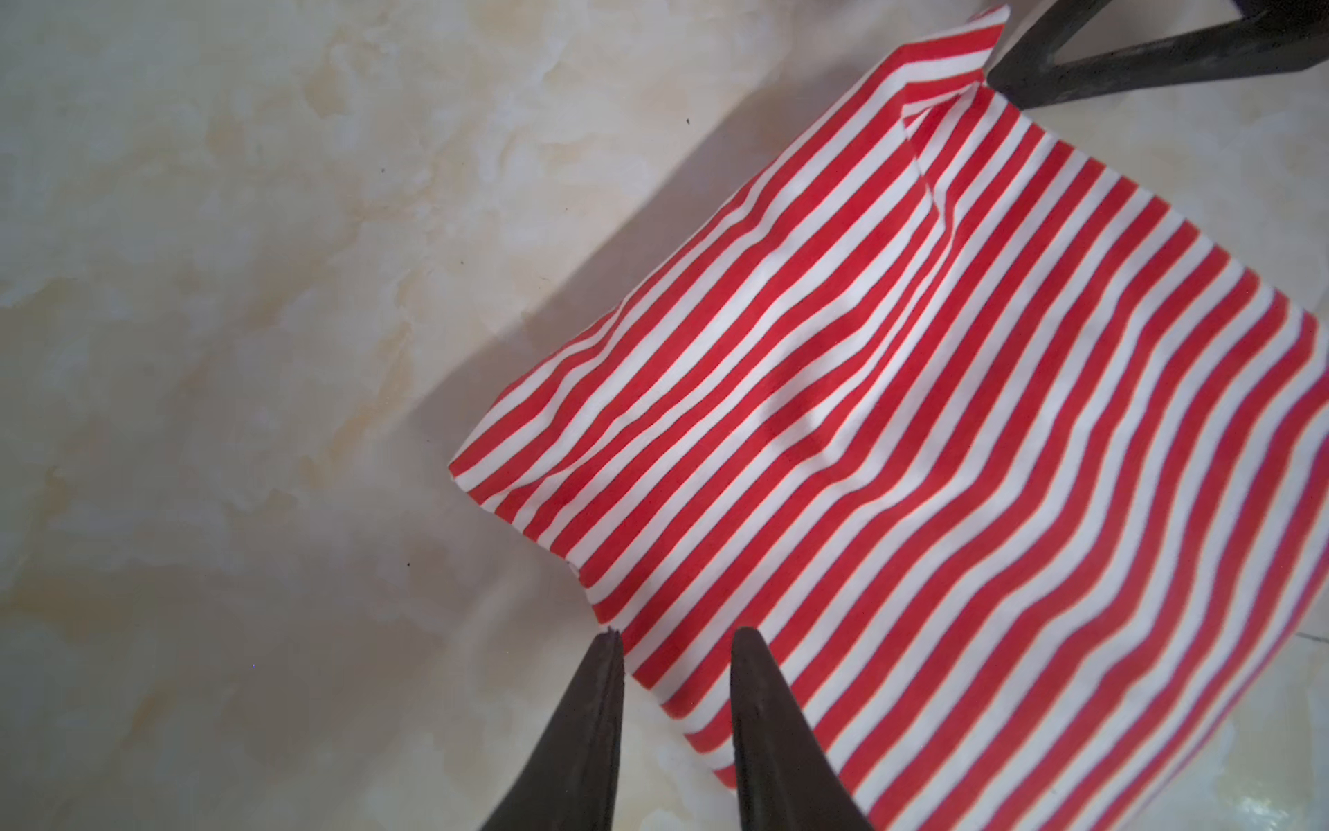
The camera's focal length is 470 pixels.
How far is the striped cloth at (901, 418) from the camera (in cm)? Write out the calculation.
True span ≈ 19.2 cm
Opposite edges: (718, 212), (1195, 750)
Span in pixels = sqrt((1195 - 718)^2 + (750 - 212)^2) = 719 px
Distance = focal length * true span / span in pixels = 470 * 19.2 / 719 = 12.6 cm
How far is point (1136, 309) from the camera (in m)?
0.14
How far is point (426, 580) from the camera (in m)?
0.14
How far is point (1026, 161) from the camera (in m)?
0.15
